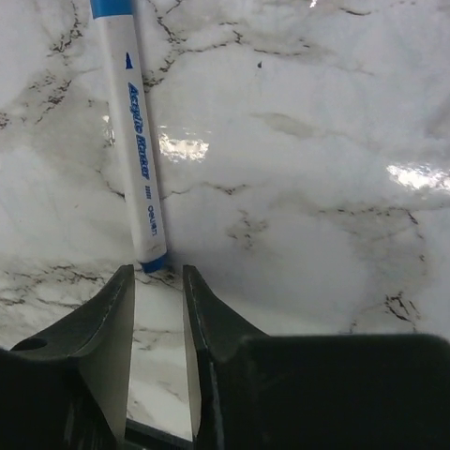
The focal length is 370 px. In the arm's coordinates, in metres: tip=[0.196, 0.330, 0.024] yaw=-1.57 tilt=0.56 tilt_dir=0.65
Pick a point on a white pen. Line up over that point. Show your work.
White pen: pixel (112, 14)
Spot straight below the gripper: (161, 271)
Offset right in the image: about -0.011 m
Offset up in the image: about 0.093 m
Image right, in the arm's axes = (cos(yaw), sin(yaw)) = (cos(-1.57), sin(-1.57)) = (0.001, -1.000)
Image up, in the arm's axes = (-sin(yaw), cos(yaw)) = (1.000, 0.001)
Move = offset right * image right + offset up * image up = -0.011 * (0.001, -1.000) + 0.093 * (1.000, 0.001) = (0.093, 0.011) m
New position = tip + move = (0.196, 0.330) + (0.093, 0.011) = (0.289, 0.341) m
Distance to move = sqrt(0.093^2 + 0.011^2) = 0.094 m
Lined up already (within 0.02 m)? 0.094 >= 0.02, so no
